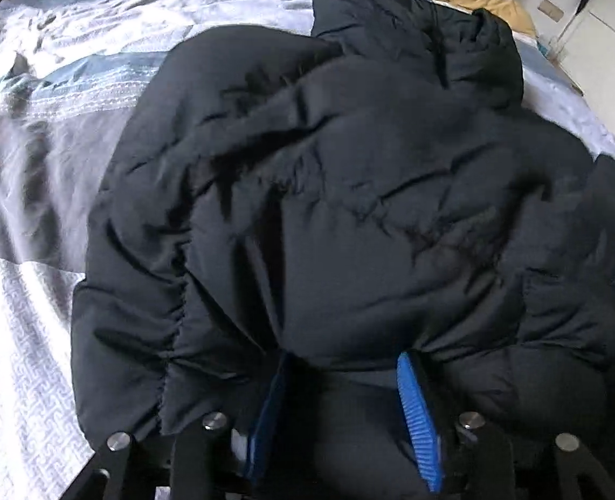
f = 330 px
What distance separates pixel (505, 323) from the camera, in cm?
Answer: 10.5
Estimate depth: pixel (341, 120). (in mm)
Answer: 120
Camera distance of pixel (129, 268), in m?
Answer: 0.114
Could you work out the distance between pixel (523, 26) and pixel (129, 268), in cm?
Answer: 134.4
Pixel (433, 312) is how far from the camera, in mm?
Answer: 105
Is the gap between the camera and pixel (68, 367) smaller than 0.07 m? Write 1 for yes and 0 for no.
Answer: 0
